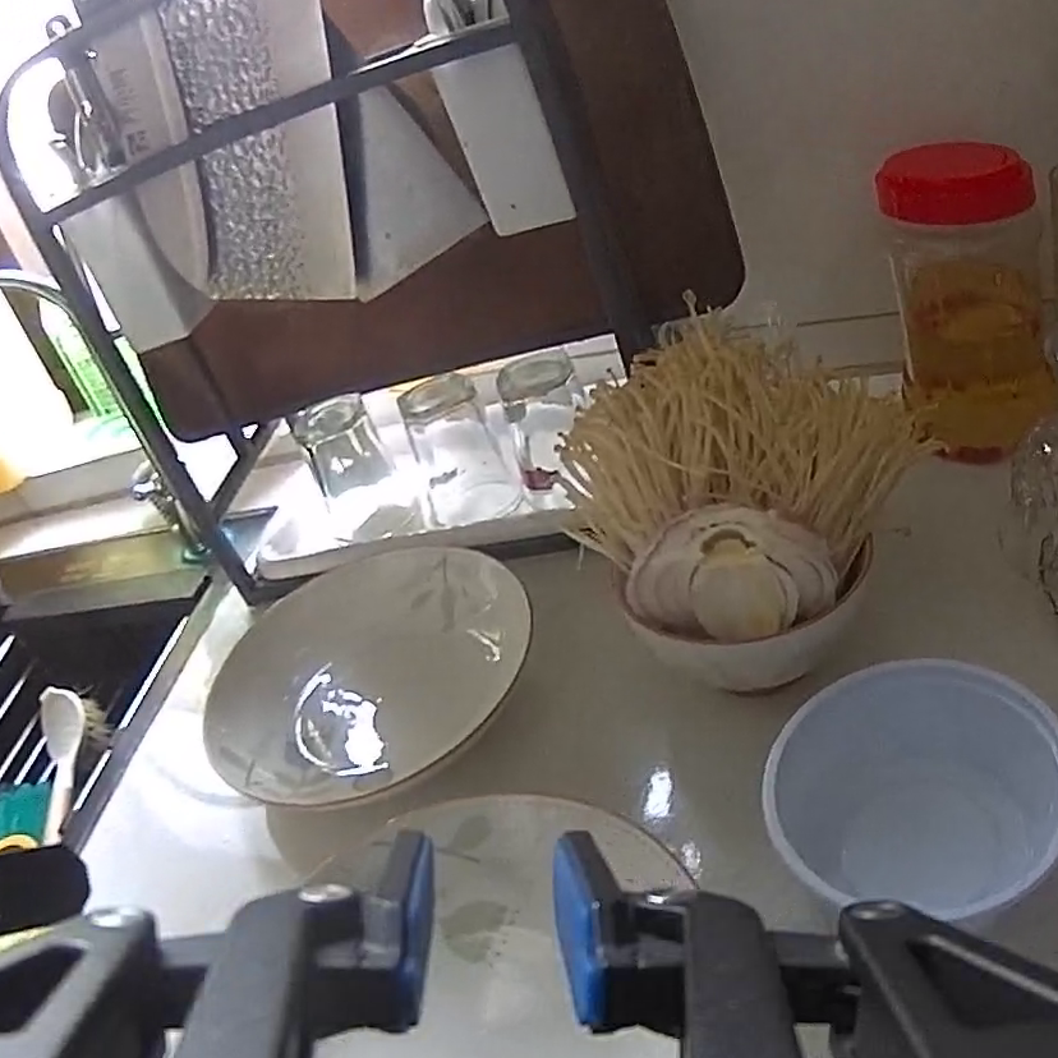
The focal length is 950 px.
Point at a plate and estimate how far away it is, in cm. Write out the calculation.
Location: (367, 675)
Edges: (212, 766), (522, 587)
Span in pixels = √((522 - 212)² + (766 - 587)²) = 358 px
Physical span ≈ 18.5 cm
Depth = focal length · physical span / span in pixels = 950 · 18.5 / 358 = 49.1 cm
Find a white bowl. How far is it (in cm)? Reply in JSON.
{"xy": [764, 663], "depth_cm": 37.6}
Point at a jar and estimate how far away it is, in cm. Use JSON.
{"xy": [956, 202], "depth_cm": 41.7}
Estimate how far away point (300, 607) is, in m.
0.55
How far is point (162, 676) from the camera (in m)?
0.60
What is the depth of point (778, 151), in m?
0.50
